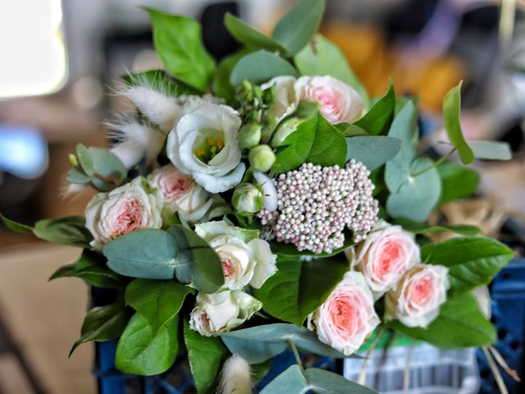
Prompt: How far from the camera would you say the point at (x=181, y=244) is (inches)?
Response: 21.8

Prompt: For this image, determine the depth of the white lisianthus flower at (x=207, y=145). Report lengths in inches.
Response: 22.6

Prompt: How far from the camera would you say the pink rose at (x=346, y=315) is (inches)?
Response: 22.6

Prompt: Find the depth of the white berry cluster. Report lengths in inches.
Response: 21.9

